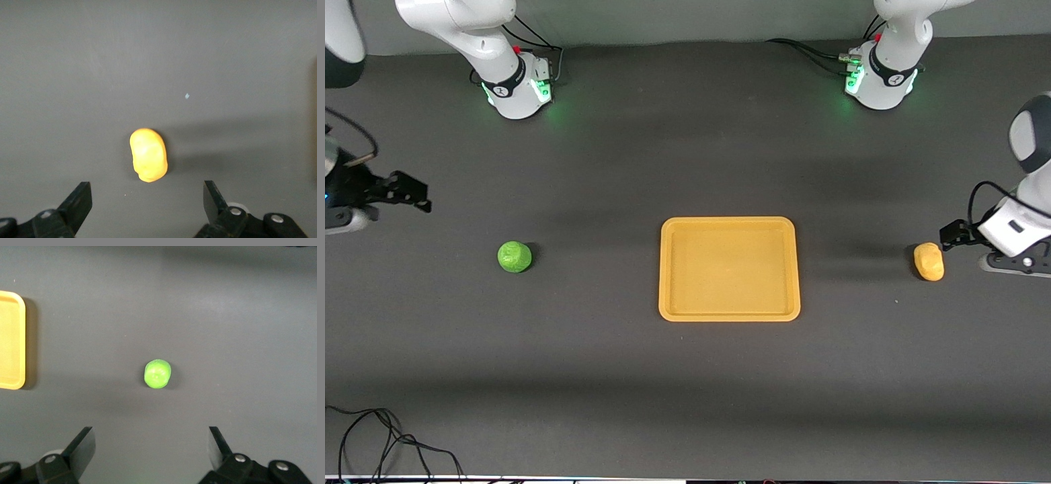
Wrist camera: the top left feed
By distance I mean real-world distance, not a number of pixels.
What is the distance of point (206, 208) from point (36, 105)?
0.34 meters

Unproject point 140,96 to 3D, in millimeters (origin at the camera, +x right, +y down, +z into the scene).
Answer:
(-35, -44, 338)

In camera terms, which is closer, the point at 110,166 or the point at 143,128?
the point at 143,128

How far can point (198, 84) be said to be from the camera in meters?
0.33

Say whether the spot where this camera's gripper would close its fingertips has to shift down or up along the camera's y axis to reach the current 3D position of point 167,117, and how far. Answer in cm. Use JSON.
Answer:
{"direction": "up", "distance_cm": 6.9}

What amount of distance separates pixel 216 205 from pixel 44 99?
1.130 feet

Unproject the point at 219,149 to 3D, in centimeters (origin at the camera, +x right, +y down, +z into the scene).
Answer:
(10.8, 5.1, 34.7)

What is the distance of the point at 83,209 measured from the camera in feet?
0.44

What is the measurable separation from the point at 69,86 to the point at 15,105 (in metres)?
0.11

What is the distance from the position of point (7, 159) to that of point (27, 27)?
24.4 cm

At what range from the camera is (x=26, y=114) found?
0.35 meters

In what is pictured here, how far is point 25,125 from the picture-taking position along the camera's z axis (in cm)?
35.0

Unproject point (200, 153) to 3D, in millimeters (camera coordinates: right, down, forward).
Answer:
(74, 59, 349)

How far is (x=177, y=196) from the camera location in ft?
1.18

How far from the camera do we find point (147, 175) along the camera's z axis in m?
0.31

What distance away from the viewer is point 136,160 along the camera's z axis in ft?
1.02

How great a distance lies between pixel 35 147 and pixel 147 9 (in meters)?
0.32

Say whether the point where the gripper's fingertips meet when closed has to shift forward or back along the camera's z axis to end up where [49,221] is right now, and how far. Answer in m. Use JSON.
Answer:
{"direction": "back", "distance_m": 0.065}

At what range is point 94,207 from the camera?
367 mm

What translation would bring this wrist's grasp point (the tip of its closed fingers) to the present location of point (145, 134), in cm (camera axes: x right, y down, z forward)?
(-1.4, -4.0, 14.8)

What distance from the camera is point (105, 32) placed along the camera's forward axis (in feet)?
1.07

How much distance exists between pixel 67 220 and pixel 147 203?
0.886 feet

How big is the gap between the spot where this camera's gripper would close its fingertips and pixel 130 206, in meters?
0.23

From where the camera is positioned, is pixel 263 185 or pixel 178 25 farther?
pixel 263 185
